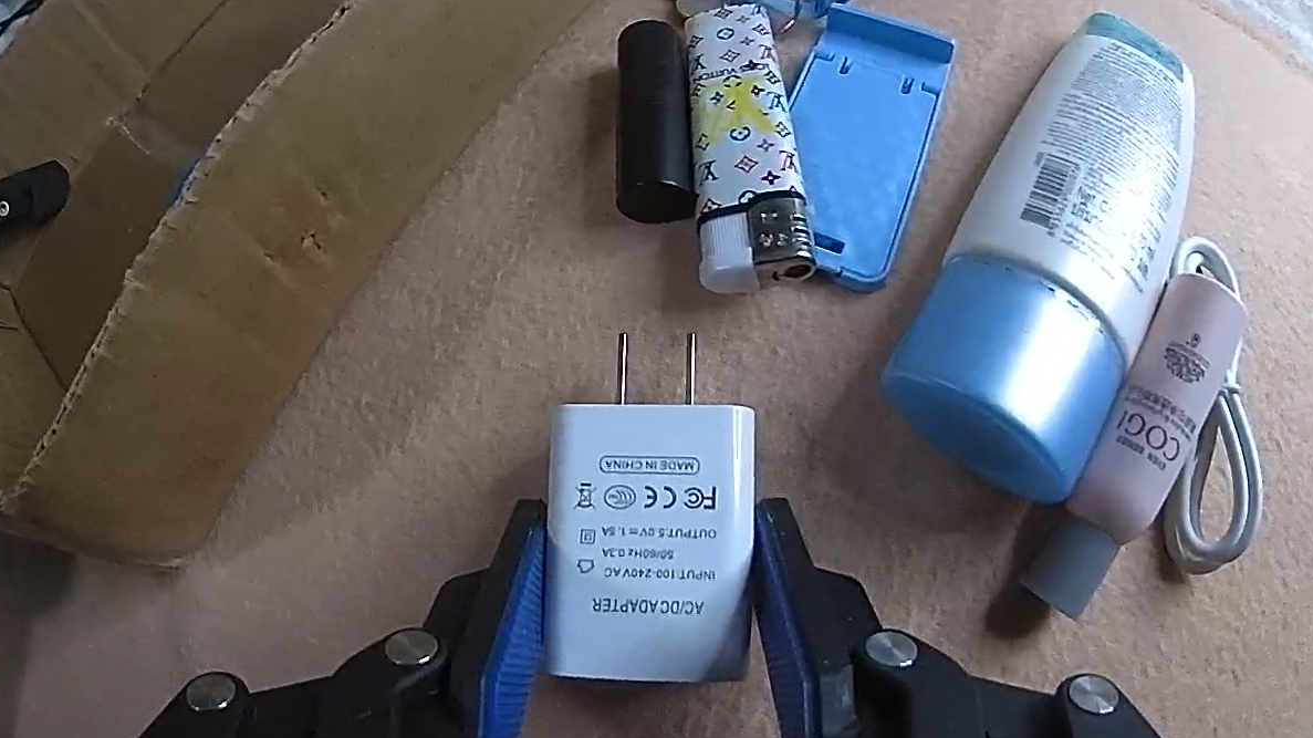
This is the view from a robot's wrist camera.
50 millimeters wide hole, the lighter near [744, 151] pass or not
Options: No | Yes
-> Yes
Please estimate how far the cardboard box near [382, 126] lies from the lighter near [744, 151].
Options: 136 millimeters | 76 millimeters
-> 76 millimeters
